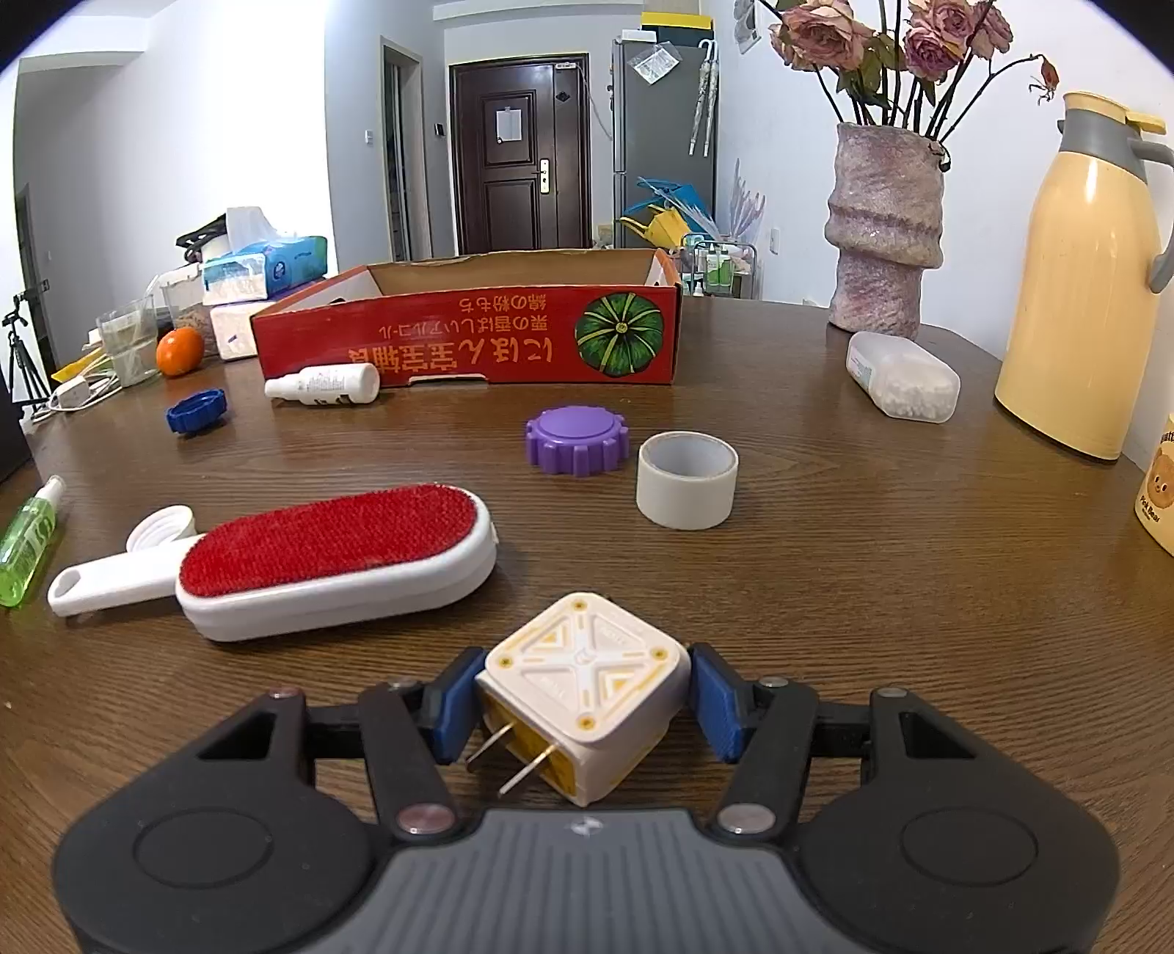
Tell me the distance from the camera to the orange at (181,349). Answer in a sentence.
The image puts the orange at (181,349) at a depth of 47.5 cm.
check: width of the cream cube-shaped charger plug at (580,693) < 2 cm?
no
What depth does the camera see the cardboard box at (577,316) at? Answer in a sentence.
Seen from the camera, the cardboard box at (577,316) lies at a depth of 34.1 cm.
